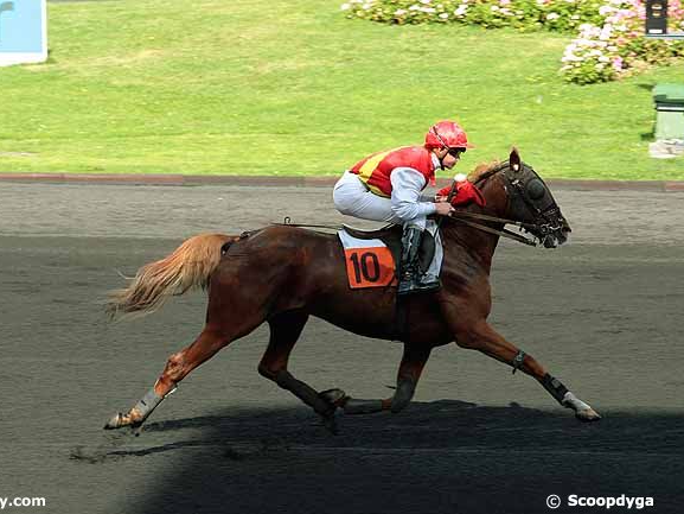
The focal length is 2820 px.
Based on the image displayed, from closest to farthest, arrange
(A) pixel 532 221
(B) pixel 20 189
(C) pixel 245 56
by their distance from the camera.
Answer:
1. (A) pixel 532 221
2. (B) pixel 20 189
3. (C) pixel 245 56

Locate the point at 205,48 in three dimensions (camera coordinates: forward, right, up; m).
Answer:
(59.78, -2.89, 4.43)

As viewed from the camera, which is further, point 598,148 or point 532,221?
point 598,148

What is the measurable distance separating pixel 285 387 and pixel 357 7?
1788 inches

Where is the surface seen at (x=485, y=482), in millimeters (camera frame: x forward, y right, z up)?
(15610, 795, -1249)

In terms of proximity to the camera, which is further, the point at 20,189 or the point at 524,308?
the point at 20,189

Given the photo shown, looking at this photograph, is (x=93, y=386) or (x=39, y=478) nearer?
(x=39, y=478)

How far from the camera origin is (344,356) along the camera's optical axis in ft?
70.0

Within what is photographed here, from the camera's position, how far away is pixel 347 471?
52.5ft

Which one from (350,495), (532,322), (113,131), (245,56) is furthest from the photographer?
(245,56)

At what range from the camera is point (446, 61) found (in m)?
56.4

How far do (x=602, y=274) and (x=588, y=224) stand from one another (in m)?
5.69

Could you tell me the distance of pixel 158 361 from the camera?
833 inches

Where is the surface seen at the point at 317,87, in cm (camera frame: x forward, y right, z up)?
(5375, -48, 324)

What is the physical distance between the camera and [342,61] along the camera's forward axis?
2239 inches

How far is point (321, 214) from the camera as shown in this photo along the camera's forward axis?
113 ft

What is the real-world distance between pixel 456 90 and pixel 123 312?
35.4m

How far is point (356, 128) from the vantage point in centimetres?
4781

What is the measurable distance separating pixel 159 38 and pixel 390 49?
6071mm

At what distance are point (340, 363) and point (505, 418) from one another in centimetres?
290

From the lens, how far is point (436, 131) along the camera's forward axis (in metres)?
17.8

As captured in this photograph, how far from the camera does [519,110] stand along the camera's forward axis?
163ft

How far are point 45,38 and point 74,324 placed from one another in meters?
34.5
